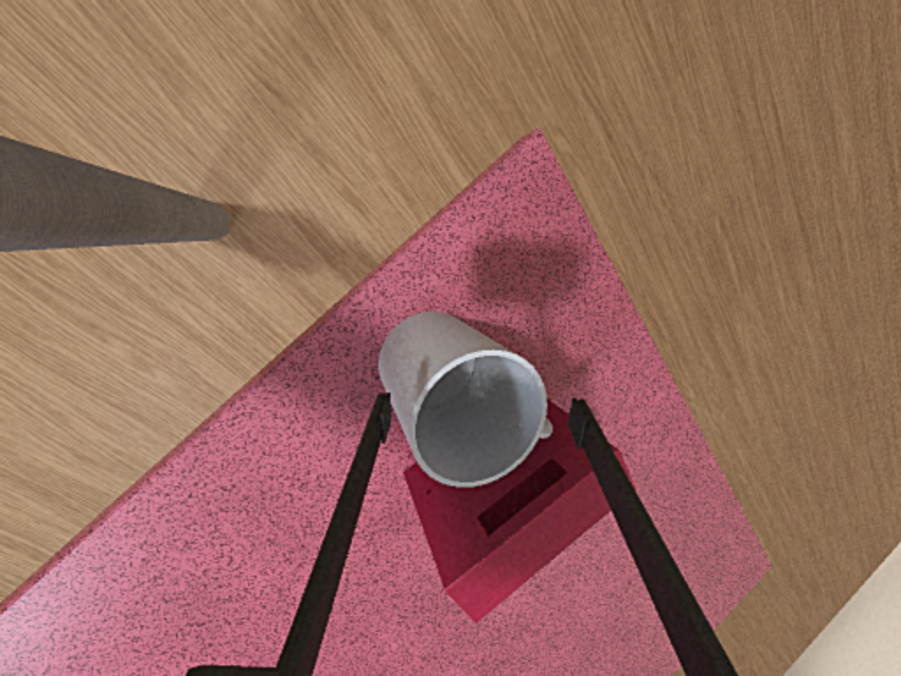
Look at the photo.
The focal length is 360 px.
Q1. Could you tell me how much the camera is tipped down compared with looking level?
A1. approximately 65°

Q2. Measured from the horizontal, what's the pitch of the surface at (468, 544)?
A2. approximately 90°

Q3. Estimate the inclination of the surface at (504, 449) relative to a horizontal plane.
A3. approximately 90°

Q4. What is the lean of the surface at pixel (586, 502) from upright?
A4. approximately 90°

